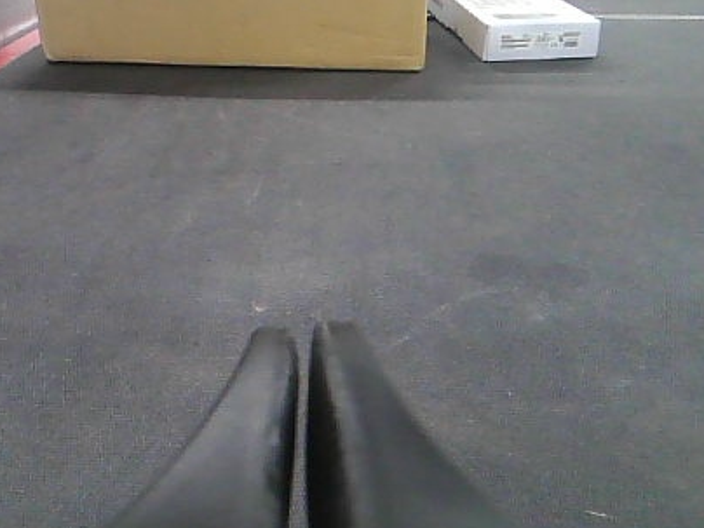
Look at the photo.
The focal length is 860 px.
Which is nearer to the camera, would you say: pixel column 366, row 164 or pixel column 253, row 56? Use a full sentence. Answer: Of pixel column 253, row 56 and pixel column 366, row 164, the one nearer the lens is pixel column 366, row 164.
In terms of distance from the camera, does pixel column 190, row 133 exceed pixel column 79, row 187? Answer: Yes.
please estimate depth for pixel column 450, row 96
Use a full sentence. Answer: As far as I can tell, pixel column 450, row 96 is 90.2 cm from the camera.
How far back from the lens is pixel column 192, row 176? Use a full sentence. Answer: Looking through the camera, pixel column 192, row 176 is about 69.0 cm away.
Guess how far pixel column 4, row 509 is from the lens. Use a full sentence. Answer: Along the camera's viewing axis, pixel column 4, row 509 is 35.7 cm out.
